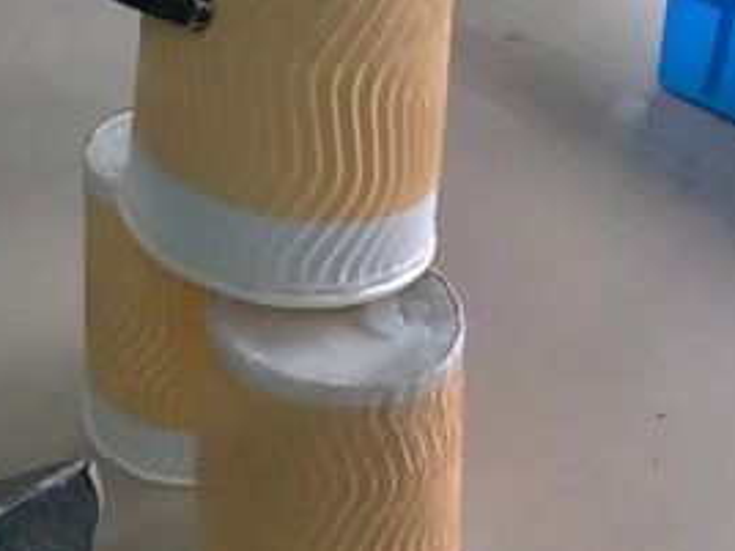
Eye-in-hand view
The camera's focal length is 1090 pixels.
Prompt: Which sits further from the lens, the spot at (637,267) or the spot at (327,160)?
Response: the spot at (637,267)

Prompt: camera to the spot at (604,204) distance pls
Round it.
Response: 43 centimeters

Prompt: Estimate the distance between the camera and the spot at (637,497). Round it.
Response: 30 centimeters

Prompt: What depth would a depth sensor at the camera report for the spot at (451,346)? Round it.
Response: 22 centimeters

